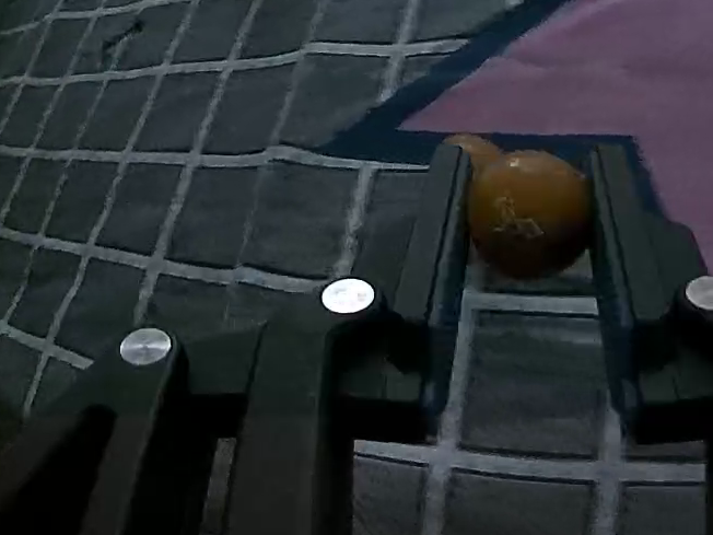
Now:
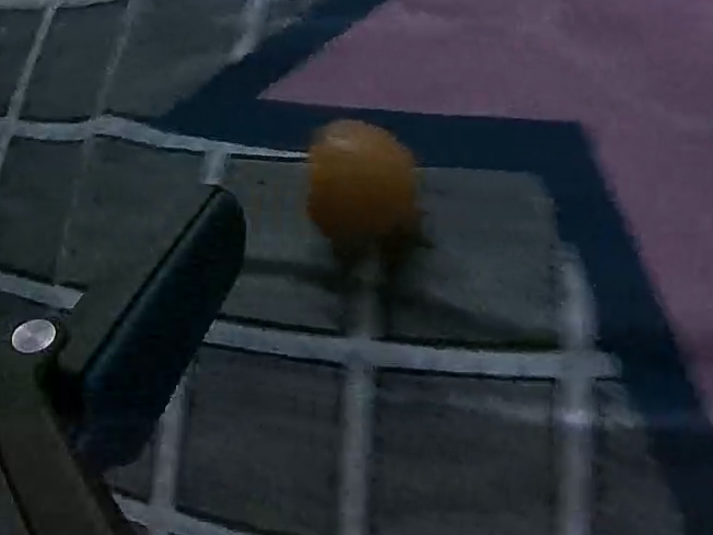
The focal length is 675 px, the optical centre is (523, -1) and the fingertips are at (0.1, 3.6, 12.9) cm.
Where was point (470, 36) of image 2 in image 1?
[554, 78]
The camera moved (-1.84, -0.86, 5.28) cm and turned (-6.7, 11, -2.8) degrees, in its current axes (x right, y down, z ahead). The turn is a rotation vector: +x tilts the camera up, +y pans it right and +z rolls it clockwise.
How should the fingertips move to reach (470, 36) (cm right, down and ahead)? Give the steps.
In image 1: (554, 78)
Lens distortion: small
Without the rotation = (554, 78) rotated by (6.7, -11, 2.8) degrees = (422, -3)
Parallax in x = 422 - 470 = -48 px
Pixels from centre = 422 - 523 = -101 px
Depth = (focal length · move right - pixels from centre · move ahead) / parallax = (675 · (-1.84) - (-101) · 5.28) / (-48) = (-1242 - (-533.28)) / (-48) = -708.72 / (-48) = 14.8 cm
Right of the camera = (x - centre x) · depth / focal length = (470 - 523) · 14.8 / 675 = -1.2 cm
Down from the camera = (y - centre y) · depth / focal length = (36 - (-1)) · 14.8 / 675 = 0.8 cm
From the fingertips = (right, down, depth) - fingertips = (-1.2, 0.8, 14.8) - (0.1, 3.6, 12.9) = (-1.3, -2.8, 1.9) cm
Between the fingers? no
